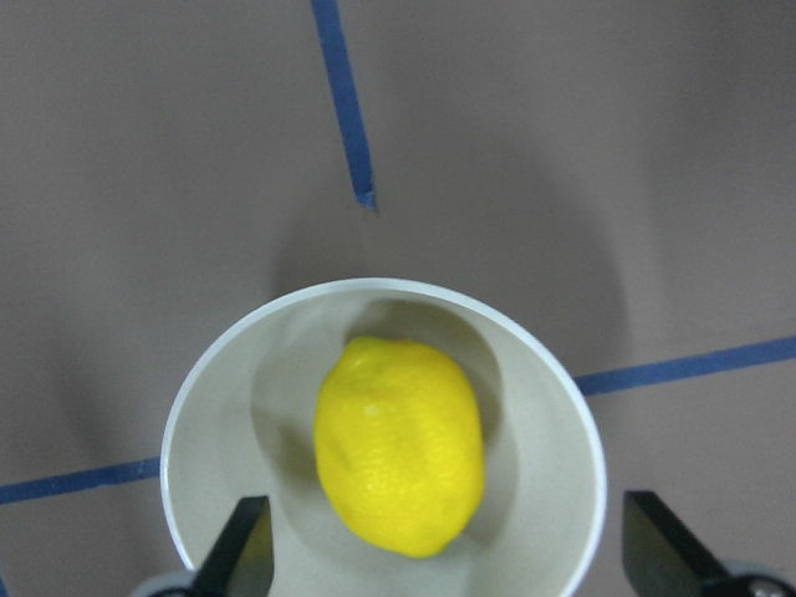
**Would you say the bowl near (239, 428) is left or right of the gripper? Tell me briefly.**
The bowl near (239, 428) is positioned to the gripper's left.

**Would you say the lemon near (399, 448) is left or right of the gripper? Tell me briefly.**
The lemon near (399, 448) is positioned to the gripper's left.

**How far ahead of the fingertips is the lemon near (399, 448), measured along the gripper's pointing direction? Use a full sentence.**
The axial distance from the jaws to the lemon near (399, 448) is 0.039 m.

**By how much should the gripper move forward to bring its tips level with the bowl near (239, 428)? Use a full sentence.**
Measured along the approach axis, the fingertips are short of the bowl near (239, 428) by 0.072 m.

